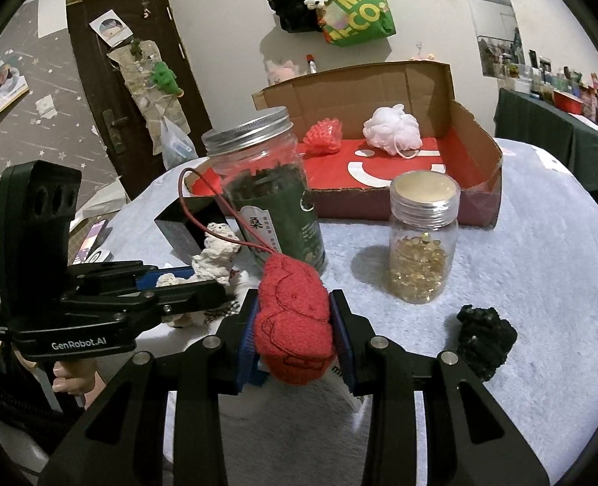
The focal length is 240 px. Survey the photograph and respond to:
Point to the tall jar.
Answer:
[268, 190]

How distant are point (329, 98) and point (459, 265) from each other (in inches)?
14.32

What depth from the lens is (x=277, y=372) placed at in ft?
0.298

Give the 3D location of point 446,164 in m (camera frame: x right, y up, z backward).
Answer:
(0.199, 0.103, -0.263)

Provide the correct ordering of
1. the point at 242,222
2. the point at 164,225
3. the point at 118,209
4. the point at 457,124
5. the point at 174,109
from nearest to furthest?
the point at 242,222
the point at 164,225
the point at 457,124
the point at 118,209
the point at 174,109

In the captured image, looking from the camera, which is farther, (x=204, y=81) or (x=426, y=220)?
(x=204, y=81)

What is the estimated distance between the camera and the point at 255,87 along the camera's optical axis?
4.000ft

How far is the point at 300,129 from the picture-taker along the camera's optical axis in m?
0.440

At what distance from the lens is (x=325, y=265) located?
0.623 ft

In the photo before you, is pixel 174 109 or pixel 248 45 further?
pixel 174 109

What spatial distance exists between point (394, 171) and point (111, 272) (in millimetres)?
318

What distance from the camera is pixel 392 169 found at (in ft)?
0.929

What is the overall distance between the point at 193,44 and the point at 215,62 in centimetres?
25.3

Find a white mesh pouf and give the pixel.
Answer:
(392,130)

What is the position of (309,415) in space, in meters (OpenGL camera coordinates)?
(0.007, -0.095, -0.107)

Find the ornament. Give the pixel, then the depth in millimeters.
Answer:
(295, 329), 93 millimeters

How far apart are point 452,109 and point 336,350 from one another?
386 mm

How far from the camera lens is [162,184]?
53.8 cm

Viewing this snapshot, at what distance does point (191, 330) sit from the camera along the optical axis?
0.174 m

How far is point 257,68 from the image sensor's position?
3.679 ft

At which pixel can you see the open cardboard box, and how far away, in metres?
(477, 144), 0.181 metres

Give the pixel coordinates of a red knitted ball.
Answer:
(323, 136)
